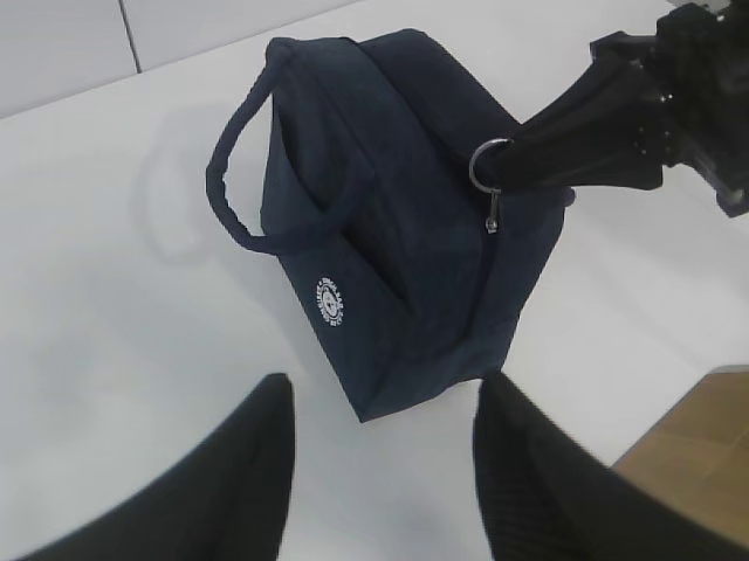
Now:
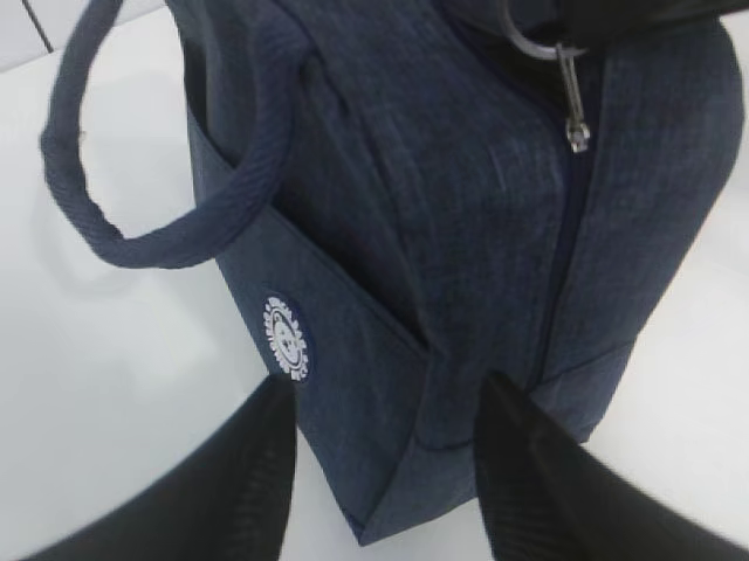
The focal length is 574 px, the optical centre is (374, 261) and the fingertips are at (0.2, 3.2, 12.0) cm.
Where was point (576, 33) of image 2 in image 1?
[501, 184]
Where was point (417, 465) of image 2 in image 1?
[400, 371]
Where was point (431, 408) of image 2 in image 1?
[410, 342]
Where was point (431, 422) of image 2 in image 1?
[410, 348]
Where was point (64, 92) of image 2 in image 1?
[223, 145]
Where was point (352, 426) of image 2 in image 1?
[364, 351]
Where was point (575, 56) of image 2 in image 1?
[498, 193]
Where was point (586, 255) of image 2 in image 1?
[494, 277]
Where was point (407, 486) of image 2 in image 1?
[393, 383]
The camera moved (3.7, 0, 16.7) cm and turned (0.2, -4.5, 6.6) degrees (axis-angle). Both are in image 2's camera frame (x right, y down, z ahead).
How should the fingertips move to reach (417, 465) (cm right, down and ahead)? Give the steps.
In image 1: (400, 371)
Lens distortion: small
Corrected for the turn = (400, 371) rotated by (-0.2, 4.5, -6.6) degrees = (458, 368)
Disparity in y = 368 − 465 = -97 px
Pixels from centre = 368 − 261 = 107 px
Depth = (focal length × move down − pixels from centre × move ahead) / disparity = (574 × 0 − 107 × 16.7) / (-97) = (0 − 1786.9) / (-97) = -1786.9 / (-97) = 18.4 cm
Right of the camera = (x − centre x) × depth / focal length = (417 − 374) × 18.4 / 574 = 1.4 cm
Down from the camera = (y − centre y) × depth / focal length = (465 − 261) × 18.4 / 574 = 6.5 cm
Offset = (right, down, depth) − fingertips = (1.4, 6.5, 18.4) − (0.2, 3.2, 12.0) = (1.2, 3.3, 6.4) cm
Is that point where the fingertips would close? no
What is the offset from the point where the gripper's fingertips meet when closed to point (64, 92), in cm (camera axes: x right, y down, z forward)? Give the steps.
In image 1: (223, 145)
Lens distortion: small
Corrected for the turn = (223, 145) rotated by (-0.2, 4.5, -6.6) degrees = (258, 164)
Disparity in x = 258 − 64 = 194 px
Pixels from centre = 258 − 374 = -116 px
Depth = (focal length × move right − pixels from centre × move ahead) / disparity = (574 × 3.7 − (-116) × 16.7) / 194 = (2123.8 − (-1937.2)) / 194 = 4061 / 194 = 20.9 cm
Right of the camera ≈ -11.1 cm
Down from the camera ≈ -6.1 cm
Offset = (right, down, depth) − fingertips = (-11.1, -6.1, 20.9) − (0.2, 3.2, 12.0) = (-11.3, -9.3, 8.9) cm
Is that point where the fingertips would close? no
